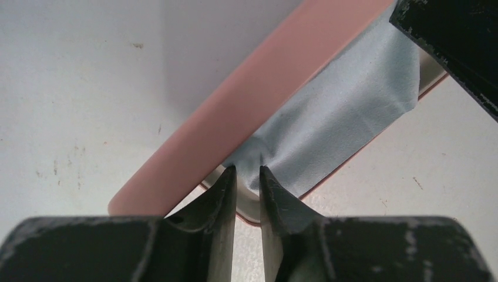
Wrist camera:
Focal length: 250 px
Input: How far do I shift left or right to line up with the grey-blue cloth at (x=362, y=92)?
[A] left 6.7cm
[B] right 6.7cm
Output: B
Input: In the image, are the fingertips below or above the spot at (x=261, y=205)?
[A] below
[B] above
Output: B
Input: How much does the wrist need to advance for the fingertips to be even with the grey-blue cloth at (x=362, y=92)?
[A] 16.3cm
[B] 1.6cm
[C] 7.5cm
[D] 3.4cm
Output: D
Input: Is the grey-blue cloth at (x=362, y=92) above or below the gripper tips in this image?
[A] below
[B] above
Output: B
